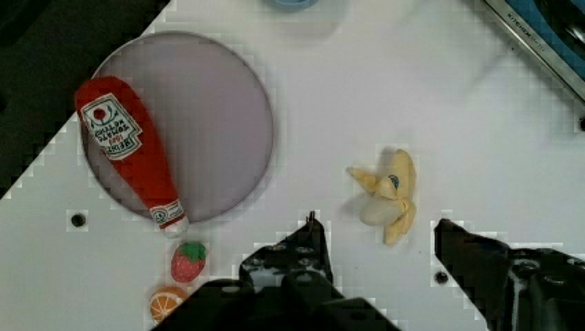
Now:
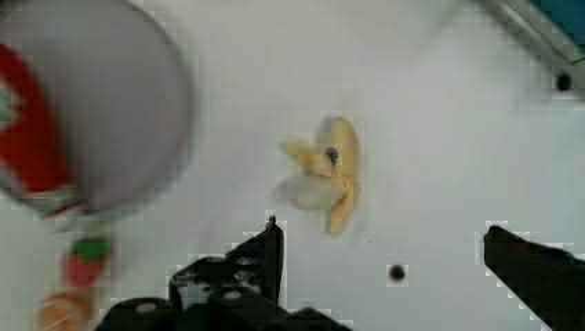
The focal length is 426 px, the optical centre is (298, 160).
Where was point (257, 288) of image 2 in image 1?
on the gripper
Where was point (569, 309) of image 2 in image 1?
on the gripper
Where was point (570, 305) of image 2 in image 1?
on the gripper
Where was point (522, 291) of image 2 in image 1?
on the gripper
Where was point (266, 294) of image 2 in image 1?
on the gripper
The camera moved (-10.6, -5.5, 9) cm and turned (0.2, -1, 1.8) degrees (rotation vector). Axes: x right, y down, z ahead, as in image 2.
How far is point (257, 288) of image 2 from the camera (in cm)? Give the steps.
Match in image 1: it moves with the camera, so can't triangulate
Estimated depth ≈ 10.9 cm
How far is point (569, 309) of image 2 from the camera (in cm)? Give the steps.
Match in image 1: it moves with the camera, so can't triangulate
Estimated depth ≈ 12.0 cm
